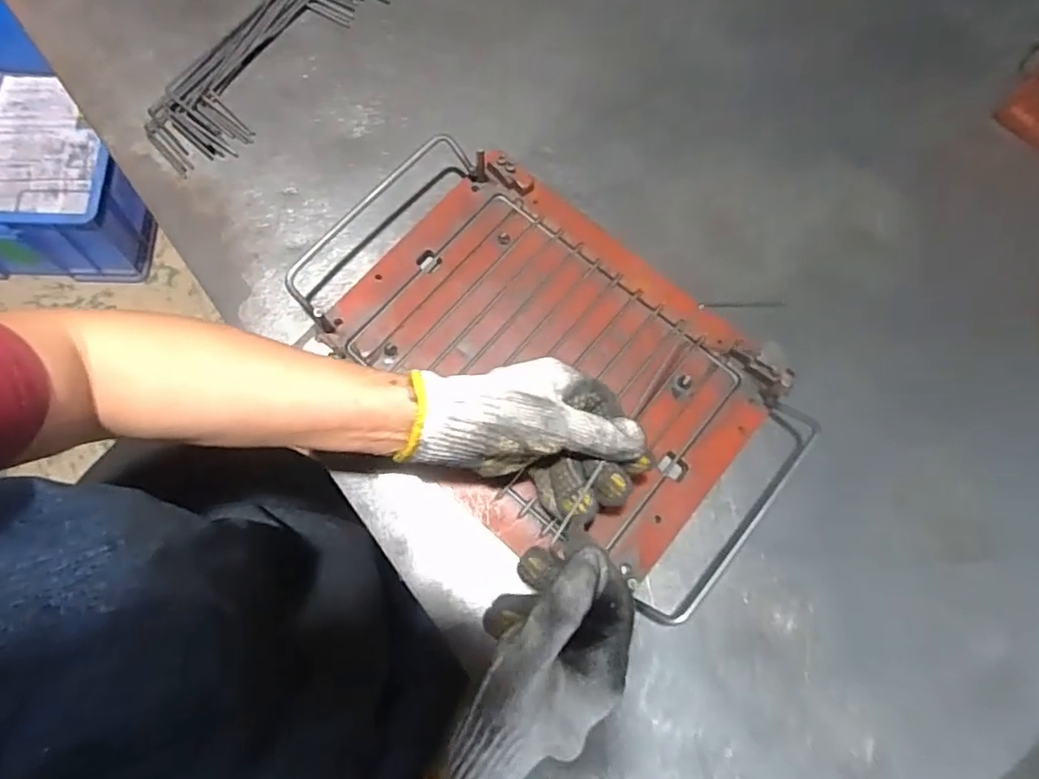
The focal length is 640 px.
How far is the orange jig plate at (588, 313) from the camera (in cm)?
48.6
